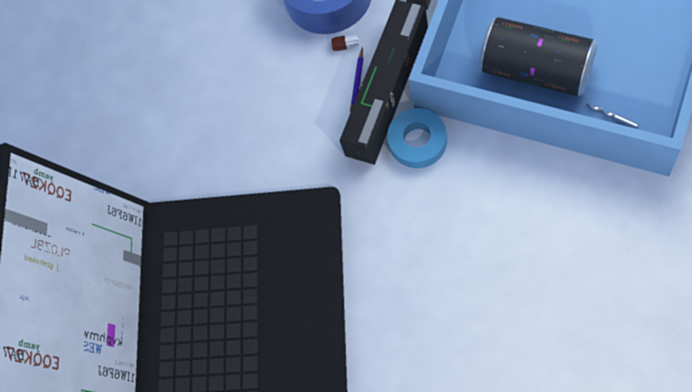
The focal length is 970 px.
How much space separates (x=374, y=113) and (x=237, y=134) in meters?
0.181

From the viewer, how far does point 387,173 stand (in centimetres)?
113.1

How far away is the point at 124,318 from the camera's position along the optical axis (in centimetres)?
107.1

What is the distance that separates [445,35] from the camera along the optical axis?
3.798 ft

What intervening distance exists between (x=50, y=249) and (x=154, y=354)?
172 mm

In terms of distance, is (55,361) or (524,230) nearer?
(55,361)

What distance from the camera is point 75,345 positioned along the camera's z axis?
1001 mm

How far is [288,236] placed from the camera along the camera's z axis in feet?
3.635

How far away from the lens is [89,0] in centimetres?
128.1

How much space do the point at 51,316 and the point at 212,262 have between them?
0.652 feet

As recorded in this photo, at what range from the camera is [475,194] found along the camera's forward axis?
1105 millimetres

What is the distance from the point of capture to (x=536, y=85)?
1112 millimetres

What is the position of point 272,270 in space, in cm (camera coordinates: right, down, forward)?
(-8.3, 8.4, 109.6)

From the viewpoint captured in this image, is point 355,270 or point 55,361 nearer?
point 55,361

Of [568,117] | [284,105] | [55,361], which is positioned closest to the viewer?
[55,361]

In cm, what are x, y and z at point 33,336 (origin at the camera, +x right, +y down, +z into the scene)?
(-30.8, 13.9, 95.8)

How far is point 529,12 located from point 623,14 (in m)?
0.110
